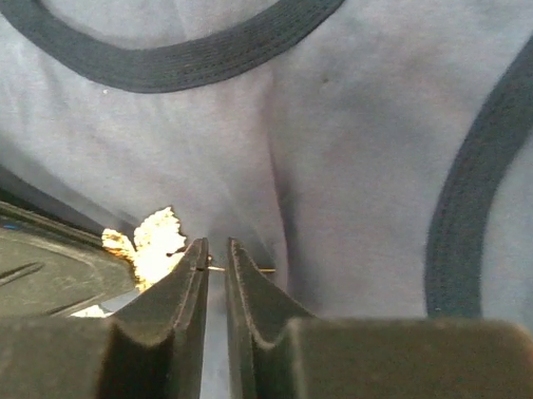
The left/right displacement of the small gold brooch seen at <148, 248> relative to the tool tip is 3 centimetres to the left.
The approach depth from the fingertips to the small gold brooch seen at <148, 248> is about 1 centimetre.
